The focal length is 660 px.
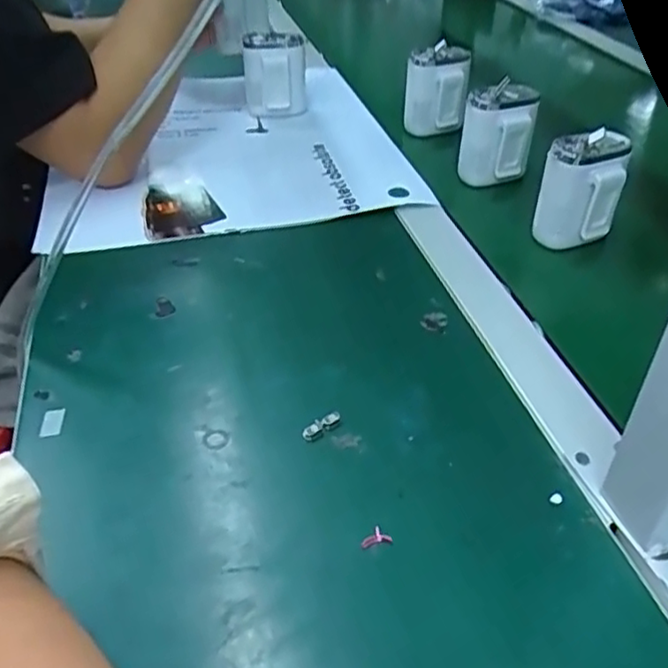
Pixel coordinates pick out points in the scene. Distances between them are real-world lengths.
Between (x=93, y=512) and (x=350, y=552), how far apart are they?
140mm

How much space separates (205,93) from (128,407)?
0.44 m

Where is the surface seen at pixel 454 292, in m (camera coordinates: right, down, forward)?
(0.088, -0.030, 0.480)

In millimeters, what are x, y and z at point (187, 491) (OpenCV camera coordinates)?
(-79, 85, 355)

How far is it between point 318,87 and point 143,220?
27.5 centimetres

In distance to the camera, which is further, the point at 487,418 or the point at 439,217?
the point at 439,217

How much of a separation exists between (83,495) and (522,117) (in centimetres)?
46.8

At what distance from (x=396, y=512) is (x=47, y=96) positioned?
0.39 meters

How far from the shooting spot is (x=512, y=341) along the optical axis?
1.486ft

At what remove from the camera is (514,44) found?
1.33 meters

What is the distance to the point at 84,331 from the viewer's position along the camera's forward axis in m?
0.45

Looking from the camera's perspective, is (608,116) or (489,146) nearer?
(489,146)

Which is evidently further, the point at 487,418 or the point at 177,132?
the point at 177,132

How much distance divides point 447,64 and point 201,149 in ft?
0.87

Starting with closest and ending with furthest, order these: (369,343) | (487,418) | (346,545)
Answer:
(346,545), (487,418), (369,343)

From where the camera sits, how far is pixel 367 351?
17.07 inches

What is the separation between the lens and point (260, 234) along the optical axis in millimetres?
551

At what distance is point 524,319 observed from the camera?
1.549ft

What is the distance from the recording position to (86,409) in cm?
40.2

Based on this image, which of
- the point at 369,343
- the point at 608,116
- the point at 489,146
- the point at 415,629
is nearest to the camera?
the point at 415,629

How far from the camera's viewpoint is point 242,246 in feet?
1.77

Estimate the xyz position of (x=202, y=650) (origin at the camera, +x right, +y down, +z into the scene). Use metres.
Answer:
(-0.057, 0.138, 0.287)

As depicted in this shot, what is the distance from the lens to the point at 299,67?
2.379 ft
